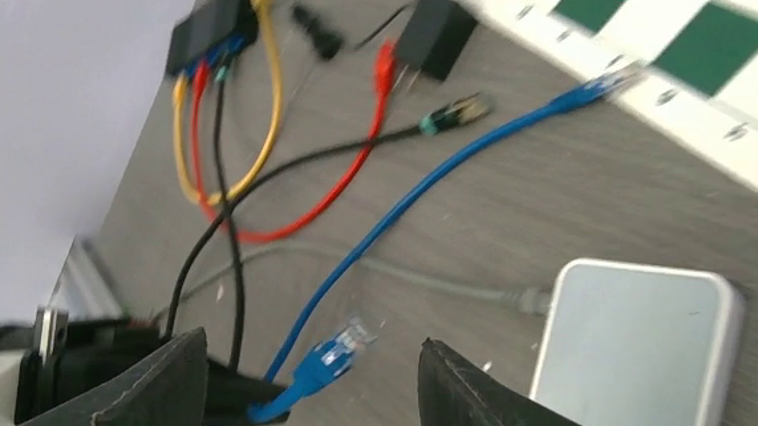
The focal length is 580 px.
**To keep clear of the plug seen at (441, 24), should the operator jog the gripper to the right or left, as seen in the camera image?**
left

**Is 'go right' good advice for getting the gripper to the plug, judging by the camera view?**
yes

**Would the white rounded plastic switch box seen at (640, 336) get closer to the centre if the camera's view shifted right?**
yes

